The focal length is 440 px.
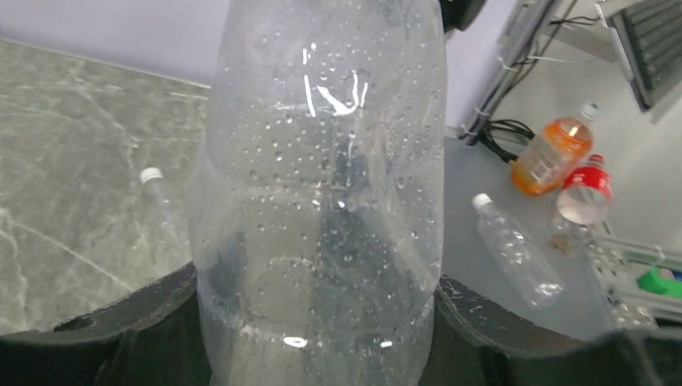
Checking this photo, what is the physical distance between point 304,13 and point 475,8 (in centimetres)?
42.1

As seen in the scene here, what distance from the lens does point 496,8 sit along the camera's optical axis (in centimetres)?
79.0

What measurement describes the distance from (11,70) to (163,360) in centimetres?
90.8

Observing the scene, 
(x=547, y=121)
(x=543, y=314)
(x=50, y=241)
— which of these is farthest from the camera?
(x=547, y=121)

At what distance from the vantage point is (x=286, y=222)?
0.090 metres

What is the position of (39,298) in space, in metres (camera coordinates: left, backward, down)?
(0.361, -0.516, 0.126)

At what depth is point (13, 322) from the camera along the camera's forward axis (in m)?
0.493

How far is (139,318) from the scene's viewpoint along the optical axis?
7.9cm

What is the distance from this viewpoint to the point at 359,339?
92 mm

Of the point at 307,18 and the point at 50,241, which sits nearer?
the point at 307,18

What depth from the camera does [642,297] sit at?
0.765 metres

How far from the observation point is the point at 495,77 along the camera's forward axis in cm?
86.3

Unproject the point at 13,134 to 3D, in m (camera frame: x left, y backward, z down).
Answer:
(0.506, -0.669, -0.091)

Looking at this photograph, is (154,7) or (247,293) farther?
(154,7)

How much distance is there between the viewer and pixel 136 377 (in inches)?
2.67

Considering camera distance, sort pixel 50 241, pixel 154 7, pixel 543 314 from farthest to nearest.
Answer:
pixel 154 7
pixel 543 314
pixel 50 241

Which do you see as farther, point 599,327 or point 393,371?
point 599,327

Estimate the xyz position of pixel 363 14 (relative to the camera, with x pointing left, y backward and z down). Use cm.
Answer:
(-0.5, -9.3, -3.8)

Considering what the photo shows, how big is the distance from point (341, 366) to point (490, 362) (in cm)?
3.9

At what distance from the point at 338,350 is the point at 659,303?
89.5cm

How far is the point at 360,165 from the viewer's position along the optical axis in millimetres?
92

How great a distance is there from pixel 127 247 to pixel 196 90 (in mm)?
374

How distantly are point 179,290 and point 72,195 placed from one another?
24.99 inches
